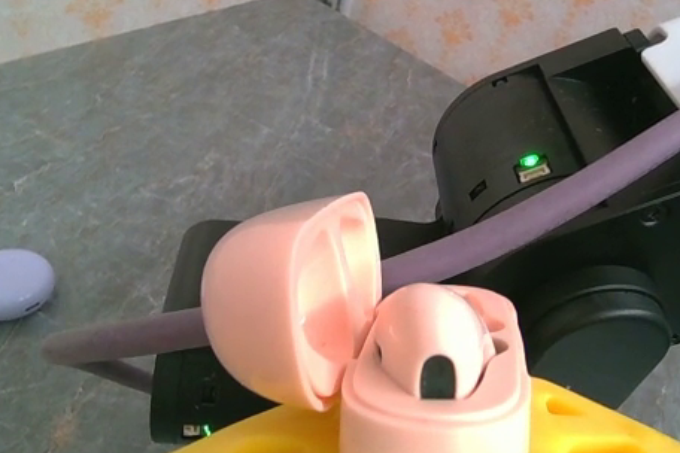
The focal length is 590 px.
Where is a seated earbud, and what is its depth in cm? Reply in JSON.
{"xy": [433, 340], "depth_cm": 5.8}
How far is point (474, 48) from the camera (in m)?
0.786
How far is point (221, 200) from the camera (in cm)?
48.1
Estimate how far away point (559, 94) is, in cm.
15.0
